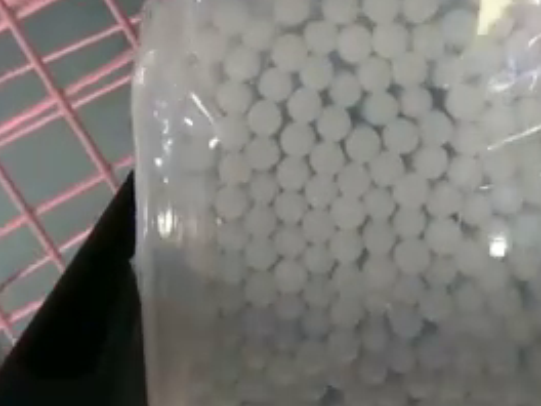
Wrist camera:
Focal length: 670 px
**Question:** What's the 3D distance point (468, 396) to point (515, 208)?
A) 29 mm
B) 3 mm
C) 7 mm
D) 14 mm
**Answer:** A

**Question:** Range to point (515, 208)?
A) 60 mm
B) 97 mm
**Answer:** B

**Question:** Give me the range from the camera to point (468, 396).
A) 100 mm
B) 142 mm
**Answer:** A

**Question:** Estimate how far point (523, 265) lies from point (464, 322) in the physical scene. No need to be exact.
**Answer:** 12 mm.

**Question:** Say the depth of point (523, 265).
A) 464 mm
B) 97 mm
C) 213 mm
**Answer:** B

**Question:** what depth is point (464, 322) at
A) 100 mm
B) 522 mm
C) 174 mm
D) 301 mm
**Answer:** A

